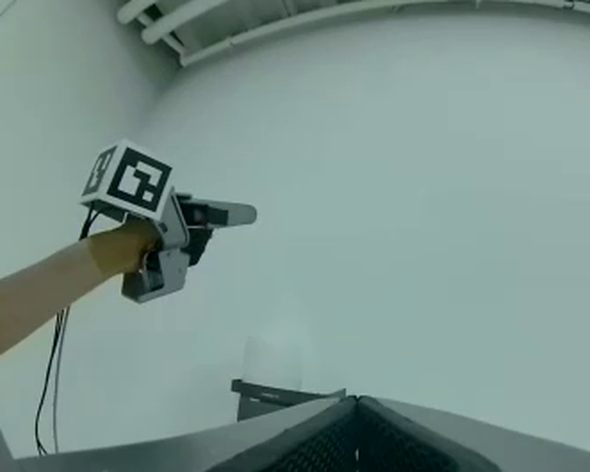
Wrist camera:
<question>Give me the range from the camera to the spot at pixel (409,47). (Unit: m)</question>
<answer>0.820 meters.</answer>
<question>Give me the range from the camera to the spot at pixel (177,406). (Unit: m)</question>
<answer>0.537 meters.</answer>
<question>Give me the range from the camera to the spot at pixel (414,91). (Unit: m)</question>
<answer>0.693 meters.</answer>
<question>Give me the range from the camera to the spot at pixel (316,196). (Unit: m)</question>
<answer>0.635 meters.</answer>
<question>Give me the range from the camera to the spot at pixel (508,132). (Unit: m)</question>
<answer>0.513 meters.</answer>
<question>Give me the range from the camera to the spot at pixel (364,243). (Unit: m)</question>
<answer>0.529 meters.</answer>
